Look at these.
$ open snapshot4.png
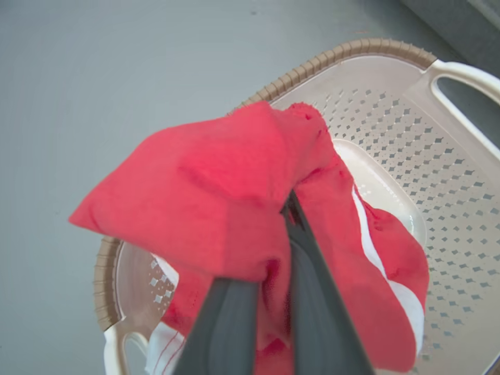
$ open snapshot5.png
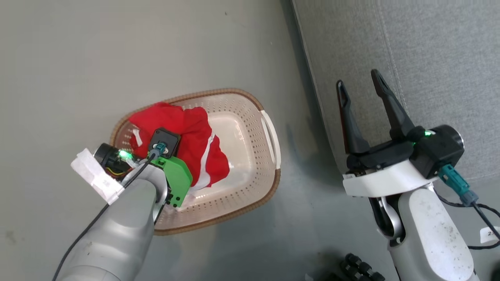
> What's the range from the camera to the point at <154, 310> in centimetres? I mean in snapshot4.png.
18.6cm
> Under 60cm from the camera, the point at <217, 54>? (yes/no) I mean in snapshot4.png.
Yes
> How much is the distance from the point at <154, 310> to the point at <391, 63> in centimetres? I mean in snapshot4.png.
25.9cm
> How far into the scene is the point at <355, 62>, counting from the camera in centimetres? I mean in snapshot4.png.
19.4cm
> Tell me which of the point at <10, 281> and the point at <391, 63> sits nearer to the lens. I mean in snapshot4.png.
The point at <391, 63>
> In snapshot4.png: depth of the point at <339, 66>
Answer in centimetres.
19.2cm
